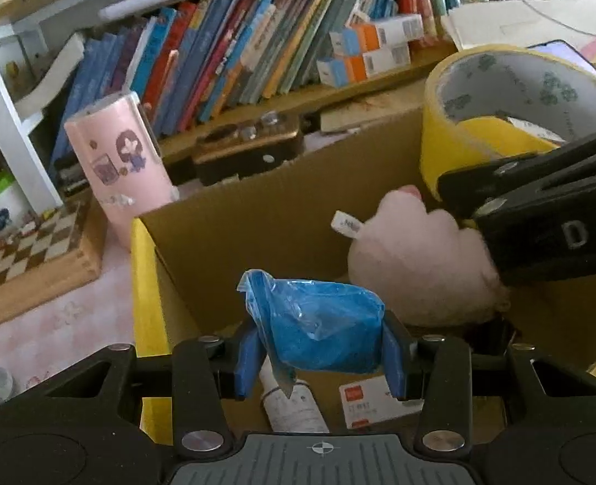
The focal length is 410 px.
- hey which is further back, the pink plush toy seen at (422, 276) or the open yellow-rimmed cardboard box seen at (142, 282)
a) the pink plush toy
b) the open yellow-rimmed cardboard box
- a
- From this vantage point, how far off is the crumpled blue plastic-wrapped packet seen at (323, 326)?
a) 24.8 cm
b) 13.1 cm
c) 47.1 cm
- b
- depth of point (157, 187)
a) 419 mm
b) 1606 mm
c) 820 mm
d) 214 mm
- a
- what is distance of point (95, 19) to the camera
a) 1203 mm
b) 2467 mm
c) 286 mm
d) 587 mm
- d
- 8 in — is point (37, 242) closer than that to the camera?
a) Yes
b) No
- b
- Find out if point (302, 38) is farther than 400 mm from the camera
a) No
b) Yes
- b
